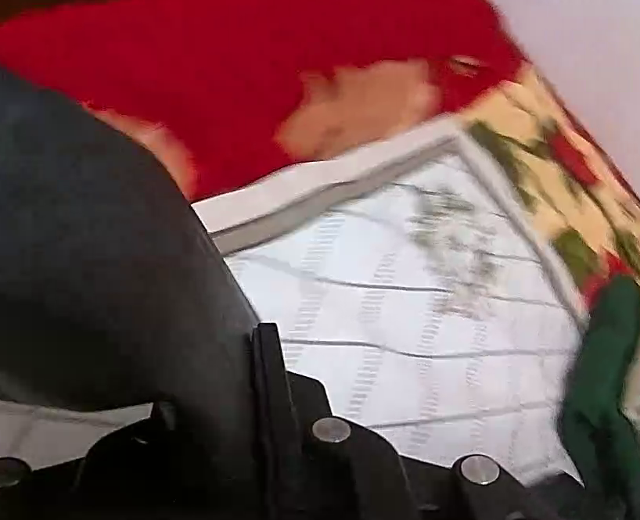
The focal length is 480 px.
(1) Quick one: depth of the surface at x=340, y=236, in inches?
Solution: 16.7 inches
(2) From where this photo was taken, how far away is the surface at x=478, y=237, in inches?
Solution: 22.0 inches
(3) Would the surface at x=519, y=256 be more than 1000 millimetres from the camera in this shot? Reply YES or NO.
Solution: NO
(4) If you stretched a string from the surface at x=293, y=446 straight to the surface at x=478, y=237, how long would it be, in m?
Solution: 0.523 metres
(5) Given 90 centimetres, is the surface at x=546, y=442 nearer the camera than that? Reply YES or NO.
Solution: YES
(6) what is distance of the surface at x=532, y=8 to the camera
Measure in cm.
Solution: 97.1 centimetres
